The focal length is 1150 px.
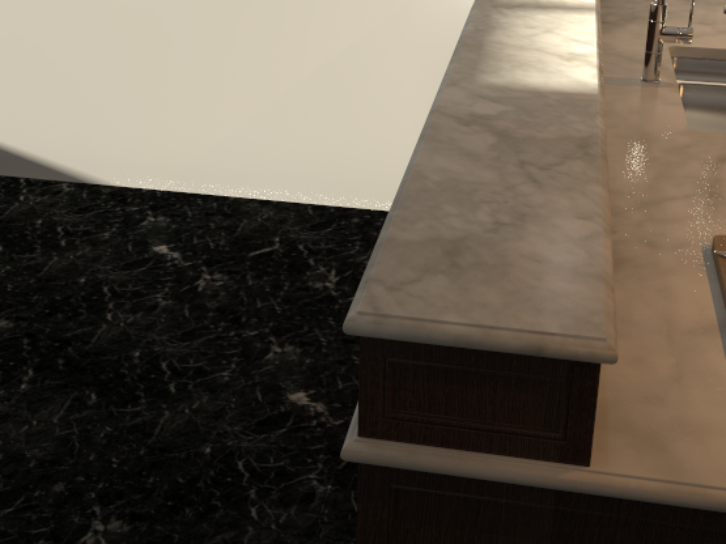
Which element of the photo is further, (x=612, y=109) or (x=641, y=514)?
(x=612, y=109)

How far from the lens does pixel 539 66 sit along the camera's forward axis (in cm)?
242

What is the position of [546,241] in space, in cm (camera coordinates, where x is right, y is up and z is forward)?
(25, 4, 162)

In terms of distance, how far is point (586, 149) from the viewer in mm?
1963

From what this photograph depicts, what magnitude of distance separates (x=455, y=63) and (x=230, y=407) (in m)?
1.27

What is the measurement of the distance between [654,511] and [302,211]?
3070mm

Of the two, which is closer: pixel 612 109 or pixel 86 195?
pixel 612 109

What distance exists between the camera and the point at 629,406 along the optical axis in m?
1.60

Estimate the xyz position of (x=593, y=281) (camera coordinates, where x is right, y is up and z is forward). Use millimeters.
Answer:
(297, -11, 1514)

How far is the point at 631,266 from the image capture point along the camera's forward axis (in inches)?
78.2

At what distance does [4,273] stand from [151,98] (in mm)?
953

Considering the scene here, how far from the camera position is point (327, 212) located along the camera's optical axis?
14.6 feet

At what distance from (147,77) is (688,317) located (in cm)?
303

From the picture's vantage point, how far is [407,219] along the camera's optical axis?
1683mm

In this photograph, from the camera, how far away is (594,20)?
279 cm

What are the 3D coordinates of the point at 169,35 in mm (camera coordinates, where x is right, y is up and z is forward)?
(-739, 899, 4323)

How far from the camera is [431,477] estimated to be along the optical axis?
1532 millimetres

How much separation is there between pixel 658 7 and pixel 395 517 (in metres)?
1.77

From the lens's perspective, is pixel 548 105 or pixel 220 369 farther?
pixel 220 369

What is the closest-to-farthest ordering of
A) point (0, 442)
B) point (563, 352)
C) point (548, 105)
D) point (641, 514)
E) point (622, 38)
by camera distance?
point (563, 352), point (641, 514), point (548, 105), point (0, 442), point (622, 38)

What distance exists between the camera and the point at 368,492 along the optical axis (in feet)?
5.12

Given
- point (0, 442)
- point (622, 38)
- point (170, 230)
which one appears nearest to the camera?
point (0, 442)

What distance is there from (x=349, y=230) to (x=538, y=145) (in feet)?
7.72
